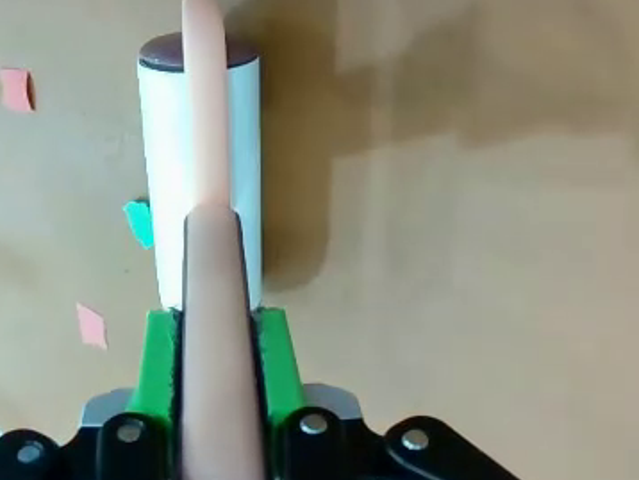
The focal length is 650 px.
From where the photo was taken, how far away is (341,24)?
0.670ft

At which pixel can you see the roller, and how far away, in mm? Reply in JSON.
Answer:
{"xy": [199, 165], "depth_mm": 189}

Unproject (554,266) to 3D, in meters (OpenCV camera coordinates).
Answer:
(0.075, 0.009, 0.199)

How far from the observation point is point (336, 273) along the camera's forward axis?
0.251 metres

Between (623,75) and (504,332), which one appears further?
(504,332)

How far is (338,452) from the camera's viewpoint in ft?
0.366

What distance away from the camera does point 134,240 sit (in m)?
0.314

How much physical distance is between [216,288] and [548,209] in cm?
10.4

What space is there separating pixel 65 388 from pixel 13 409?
0.442 ft

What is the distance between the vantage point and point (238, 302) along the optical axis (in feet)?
0.522

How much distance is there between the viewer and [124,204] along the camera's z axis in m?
0.306

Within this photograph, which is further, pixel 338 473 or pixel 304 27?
pixel 304 27

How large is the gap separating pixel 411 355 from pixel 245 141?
10.3 centimetres

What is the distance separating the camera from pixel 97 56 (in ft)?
0.893

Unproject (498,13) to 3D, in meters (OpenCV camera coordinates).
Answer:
(0.053, -0.064, 0.175)

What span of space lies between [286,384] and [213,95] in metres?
0.090

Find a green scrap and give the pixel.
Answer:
[140,223]

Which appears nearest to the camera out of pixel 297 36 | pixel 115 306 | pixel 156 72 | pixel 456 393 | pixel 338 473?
pixel 338 473

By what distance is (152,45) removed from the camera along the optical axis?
203mm
